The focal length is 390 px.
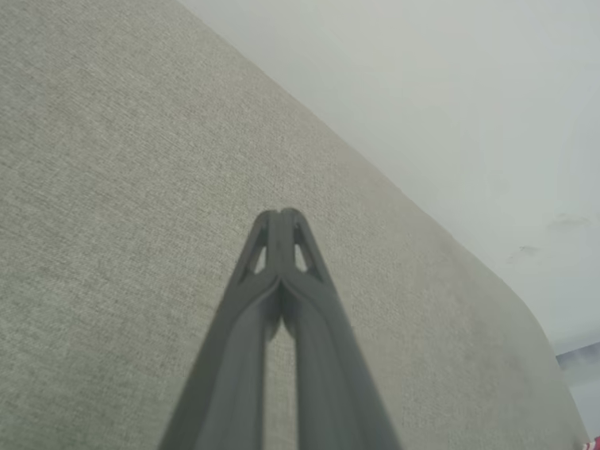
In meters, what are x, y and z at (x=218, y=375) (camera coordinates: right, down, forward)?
(-0.013, 0.023, 0.063)

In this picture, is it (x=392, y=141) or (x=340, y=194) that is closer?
(x=340, y=194)

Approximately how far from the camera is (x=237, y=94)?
1.132ft

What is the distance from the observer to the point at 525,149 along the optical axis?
2.311 feet

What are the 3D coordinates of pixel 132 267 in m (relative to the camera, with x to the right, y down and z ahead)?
(-0.081, 0.020, 0.190)

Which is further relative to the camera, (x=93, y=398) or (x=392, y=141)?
(x=392, y=141)

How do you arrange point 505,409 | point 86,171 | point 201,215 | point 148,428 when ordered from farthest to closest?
point 505,409 > point 201,215 > point 86,171 > point 148,428

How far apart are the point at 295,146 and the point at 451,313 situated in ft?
0.770

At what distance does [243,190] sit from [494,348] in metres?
0.347

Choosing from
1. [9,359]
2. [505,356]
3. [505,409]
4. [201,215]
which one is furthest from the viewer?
[505,356]

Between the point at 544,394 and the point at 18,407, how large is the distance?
21.91 inches

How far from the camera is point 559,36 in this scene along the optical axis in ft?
1.847

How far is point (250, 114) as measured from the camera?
1.110ft

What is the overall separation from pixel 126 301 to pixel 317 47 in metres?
0.533

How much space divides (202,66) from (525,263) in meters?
0.879

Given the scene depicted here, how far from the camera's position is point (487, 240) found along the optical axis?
0.870m

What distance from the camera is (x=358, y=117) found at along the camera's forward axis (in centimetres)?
67.8

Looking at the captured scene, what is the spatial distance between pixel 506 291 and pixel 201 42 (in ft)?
1.846

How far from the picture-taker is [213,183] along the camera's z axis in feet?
0.843

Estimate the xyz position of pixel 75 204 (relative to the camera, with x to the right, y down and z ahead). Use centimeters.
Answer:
(-10.8, -1.0, 18.4)

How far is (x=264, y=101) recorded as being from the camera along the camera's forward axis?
14.69 inches

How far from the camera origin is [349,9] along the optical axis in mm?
553
